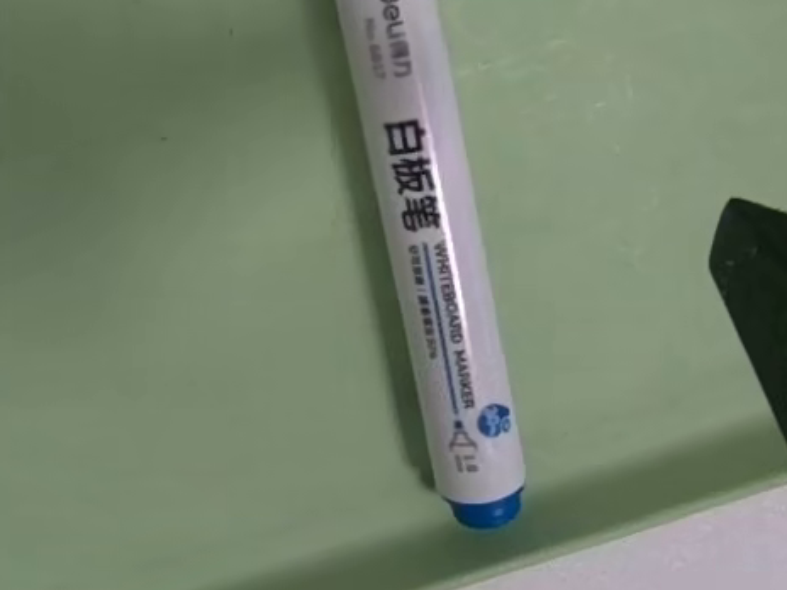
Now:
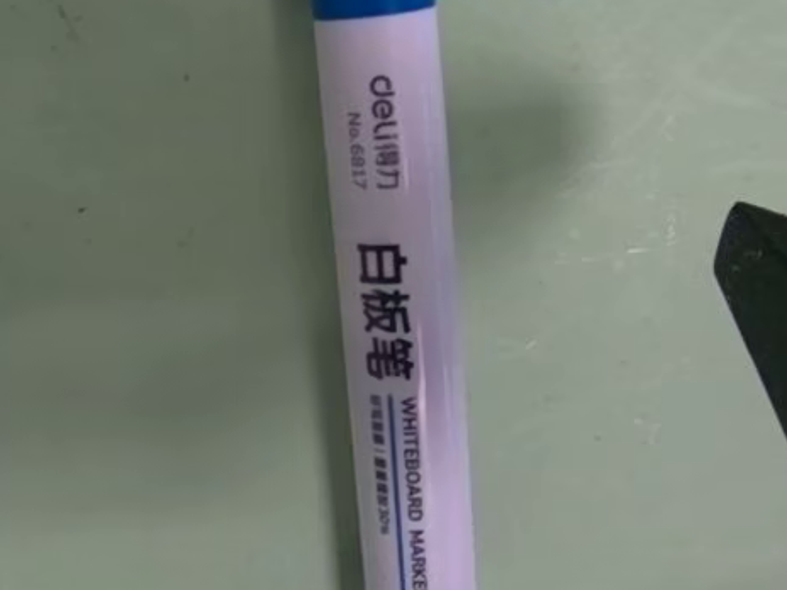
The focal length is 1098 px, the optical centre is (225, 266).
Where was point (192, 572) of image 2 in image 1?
[277, 418]
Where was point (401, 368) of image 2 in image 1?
[431, 220]
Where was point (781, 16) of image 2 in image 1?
out of view
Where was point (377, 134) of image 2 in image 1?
[389, 34]
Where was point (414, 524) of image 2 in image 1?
[457, 346]
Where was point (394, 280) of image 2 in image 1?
[417, 149]
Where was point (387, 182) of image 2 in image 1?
[402, 70]
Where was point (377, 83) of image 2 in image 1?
out of view
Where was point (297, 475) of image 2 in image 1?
[353, 326]
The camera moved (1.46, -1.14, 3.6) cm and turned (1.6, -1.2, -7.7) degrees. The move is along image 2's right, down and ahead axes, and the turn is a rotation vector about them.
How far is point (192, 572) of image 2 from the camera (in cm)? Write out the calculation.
In image 1: (277, 418)
Lens distortion: small
With the camera's turn undone = (277, 418) rotated by (-1.6, 1.2, 7.7) degrees = (277, 457)
Disparity in y = 457 − 572 = -115 px
Pixels from centre = 457 − 266 = 191 px
Depth = (focal length × move down − pixels from centre × move ahead) / disparity = (1098 × (-1.14) − 191 × 3.6) / (-115) = (-1251.72 − 687.6) / (-115) = -1939.32 / (-115) = 16.9 cm
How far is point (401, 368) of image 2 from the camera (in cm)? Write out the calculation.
In image 1: (431, 220)
Lens distortion: small
With the camera's turn undone = (431, 220) rotated by (-1.6, 1.2, 7.7) degrees = (457, 280)
Disparity in y = 280 − 368 = -88 px
Pixels from centre = 280 − 266 = 14 px
Depth = (focal length × move down − pixels from centre × move ahead) / disparity = (1098 × (-1.14) − 14 × 3.6) / (-88) = (-1251.72 − 50.4) / (-88) = -1302.12 / (-88) = 14.8 cm
